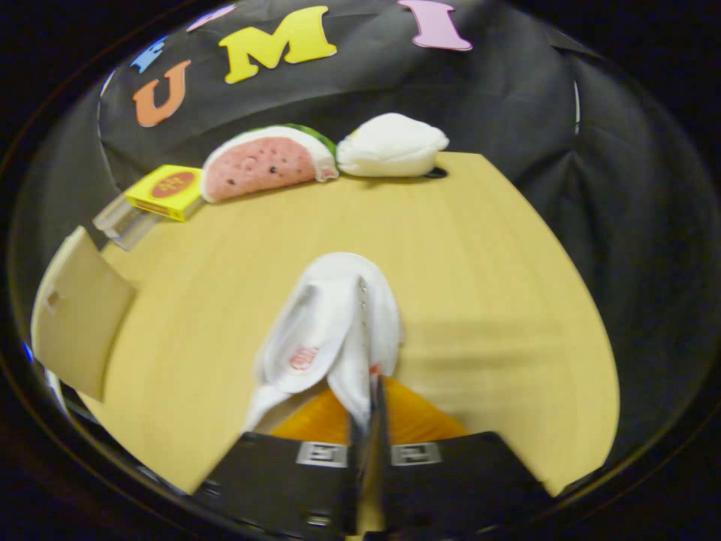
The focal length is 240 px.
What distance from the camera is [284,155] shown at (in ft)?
1.237

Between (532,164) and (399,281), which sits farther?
(532,164)

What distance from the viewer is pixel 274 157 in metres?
0.376

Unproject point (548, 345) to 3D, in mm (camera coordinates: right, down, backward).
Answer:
(164, 75, -154)

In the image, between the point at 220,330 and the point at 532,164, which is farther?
the point at 532,164

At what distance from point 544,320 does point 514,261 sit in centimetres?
9.3

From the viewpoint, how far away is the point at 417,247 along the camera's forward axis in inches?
10.76

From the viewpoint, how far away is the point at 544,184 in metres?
0.608

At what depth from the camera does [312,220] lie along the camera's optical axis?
1.147 feet

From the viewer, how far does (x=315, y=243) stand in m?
0.302

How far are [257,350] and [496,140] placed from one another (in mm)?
813

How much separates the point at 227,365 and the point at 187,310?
0.378 feet

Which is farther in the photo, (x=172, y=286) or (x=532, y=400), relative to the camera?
(x=172, y=286)

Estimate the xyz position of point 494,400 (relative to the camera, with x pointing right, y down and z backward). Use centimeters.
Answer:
(9.6, 10.8, -13.0)

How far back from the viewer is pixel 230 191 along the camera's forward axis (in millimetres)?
417

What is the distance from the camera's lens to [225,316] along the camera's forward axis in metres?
0.221

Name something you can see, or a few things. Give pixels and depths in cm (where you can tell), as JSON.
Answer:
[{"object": "wooden table", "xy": [487, 248], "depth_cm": 26.0}, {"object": "cream panel", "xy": [77, 319]}]

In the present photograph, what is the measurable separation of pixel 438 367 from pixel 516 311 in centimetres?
9.8
